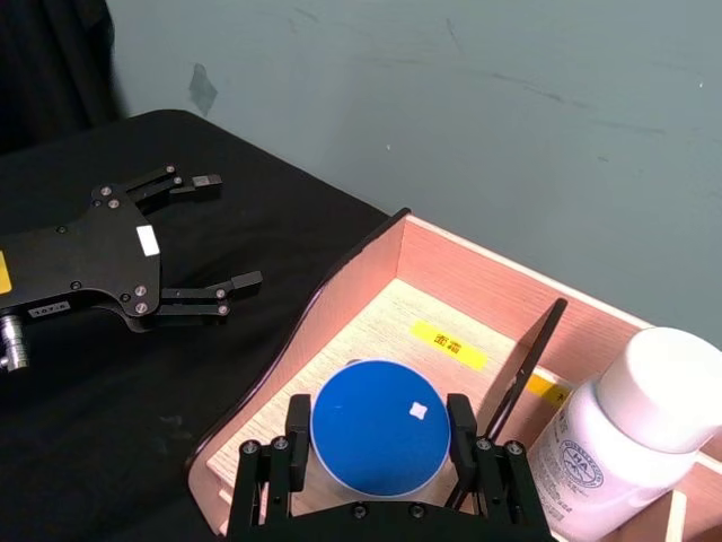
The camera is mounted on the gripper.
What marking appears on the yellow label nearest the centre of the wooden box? Dark printed characters
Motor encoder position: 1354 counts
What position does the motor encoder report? The motor encoder reports a position of 1354 counts.
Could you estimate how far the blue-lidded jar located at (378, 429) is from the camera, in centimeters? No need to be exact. 15 cm.
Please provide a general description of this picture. A black gripper is positioned around a round object with a blue top over a light wooden box that also contains a white bottle, while another black robotic gripper is visible over a black surface beside a grey wall.
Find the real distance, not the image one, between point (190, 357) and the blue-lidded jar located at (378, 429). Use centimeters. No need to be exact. 25 cm.
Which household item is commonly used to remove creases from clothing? An iron
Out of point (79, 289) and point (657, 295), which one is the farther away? Point (657, 295).
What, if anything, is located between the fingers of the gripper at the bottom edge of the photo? A round, blue-topped container
